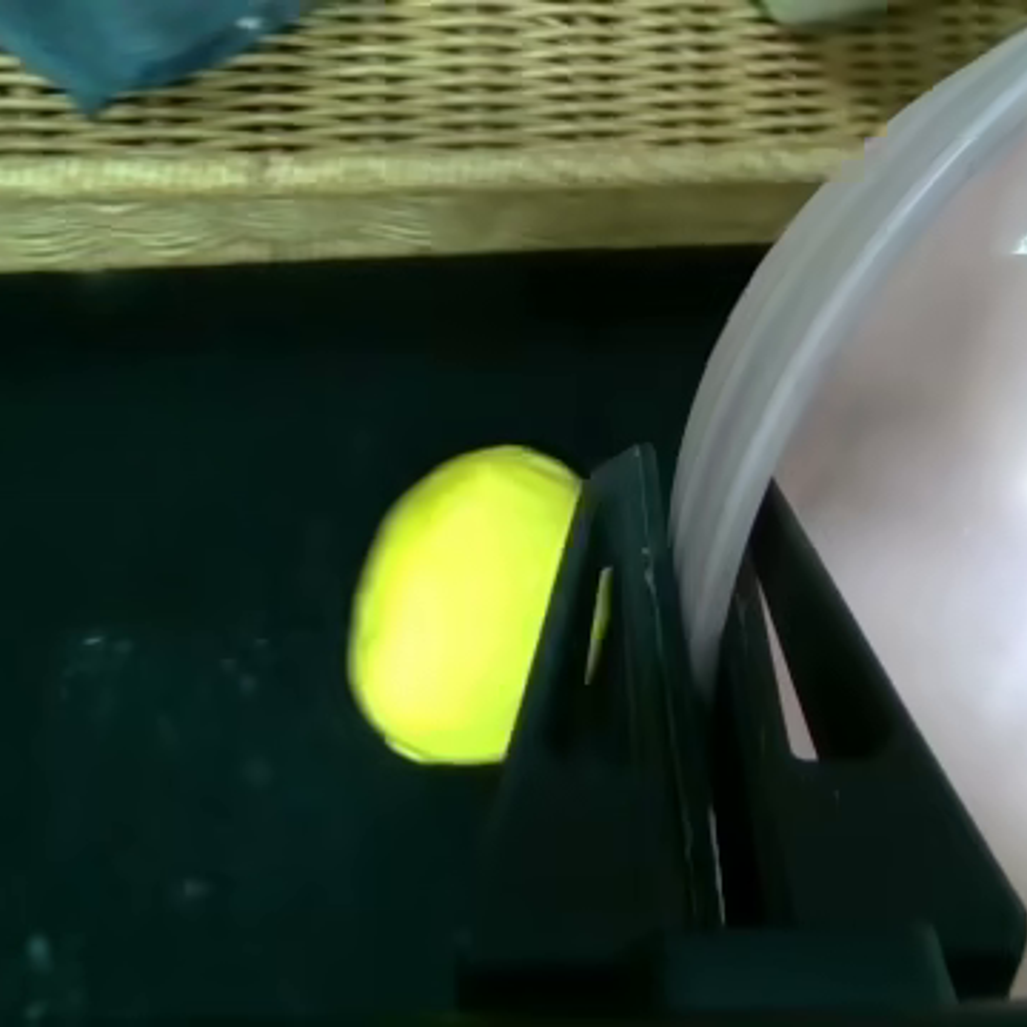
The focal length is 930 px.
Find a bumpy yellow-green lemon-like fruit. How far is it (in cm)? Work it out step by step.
Position in the image: (463, 557)
Edges: (408, 757), (494, 449)
Span in pixels = √((494 - 408)² + (757 - 449)²) = 320 px
Physical span ≈ 7.5 cm
Depth = focal length × physical span / span in pixels = 930 × 7.5 / 320 = 21.8 cm
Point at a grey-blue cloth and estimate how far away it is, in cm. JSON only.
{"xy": [109, 47], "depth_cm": 22.1}
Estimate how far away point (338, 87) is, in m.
0.242
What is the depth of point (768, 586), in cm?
10.2
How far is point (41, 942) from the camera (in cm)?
23.8
